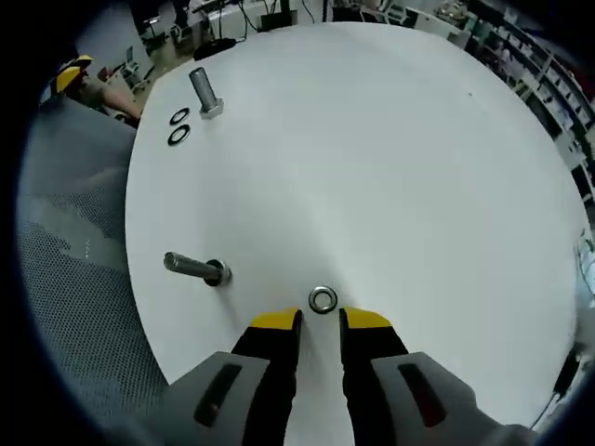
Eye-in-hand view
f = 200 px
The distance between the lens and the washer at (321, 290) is 5 inches.
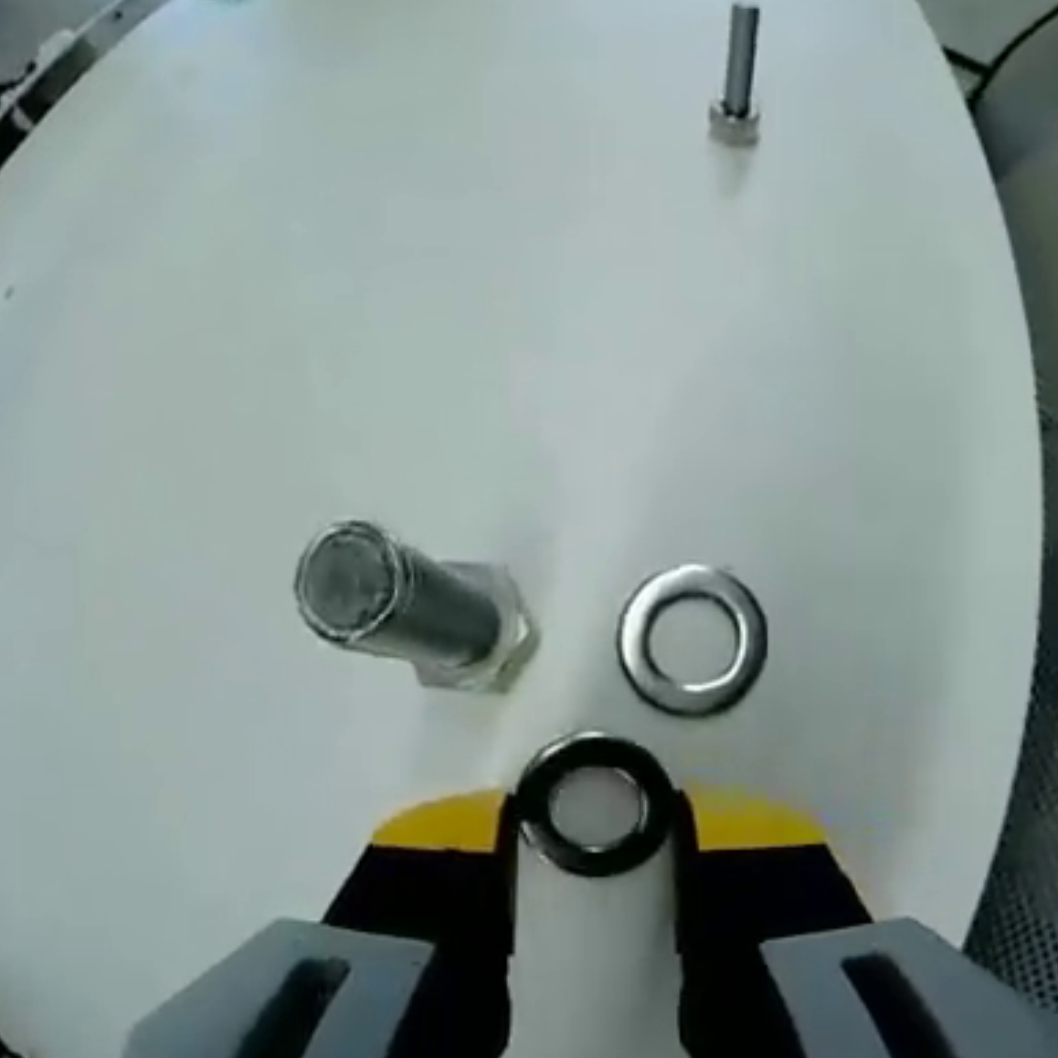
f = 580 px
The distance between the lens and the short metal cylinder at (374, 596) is 3 inches.
